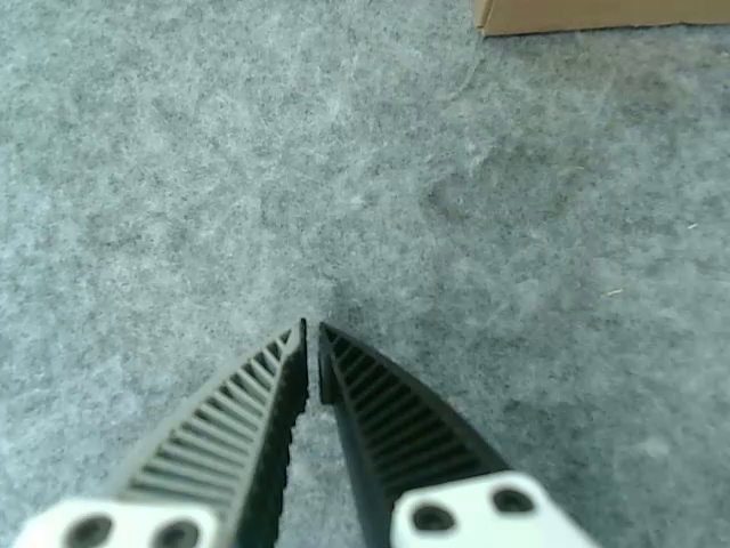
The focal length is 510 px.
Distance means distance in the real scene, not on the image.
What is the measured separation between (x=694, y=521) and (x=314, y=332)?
0.357 ft

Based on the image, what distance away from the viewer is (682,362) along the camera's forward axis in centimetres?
13.7

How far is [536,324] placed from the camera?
5.50 inches

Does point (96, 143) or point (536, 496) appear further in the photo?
point (96, 143)

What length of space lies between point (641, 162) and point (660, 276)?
3.3cm

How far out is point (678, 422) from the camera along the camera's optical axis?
13.4 cm

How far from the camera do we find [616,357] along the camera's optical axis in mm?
138

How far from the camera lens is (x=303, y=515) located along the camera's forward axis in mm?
133

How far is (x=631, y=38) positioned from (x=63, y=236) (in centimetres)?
17.9

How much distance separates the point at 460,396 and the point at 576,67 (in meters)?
0.10

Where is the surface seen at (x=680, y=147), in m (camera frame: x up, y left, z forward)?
(0.038, -0.091, 0.148)

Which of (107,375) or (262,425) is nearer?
(262,425)

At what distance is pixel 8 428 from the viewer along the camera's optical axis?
0.463 ft

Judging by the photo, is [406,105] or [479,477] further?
[406,105]

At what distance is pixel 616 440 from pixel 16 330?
0.17 meters

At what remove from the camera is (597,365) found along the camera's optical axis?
0.449ft

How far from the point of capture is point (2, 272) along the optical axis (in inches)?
5.89

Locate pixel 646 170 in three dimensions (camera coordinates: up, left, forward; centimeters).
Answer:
(3.1, -8.1, 14.7)

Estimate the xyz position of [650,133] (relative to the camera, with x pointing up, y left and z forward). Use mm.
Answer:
(43, -83, 149)

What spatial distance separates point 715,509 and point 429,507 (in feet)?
0.33

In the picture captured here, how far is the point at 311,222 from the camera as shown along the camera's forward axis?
0.15m
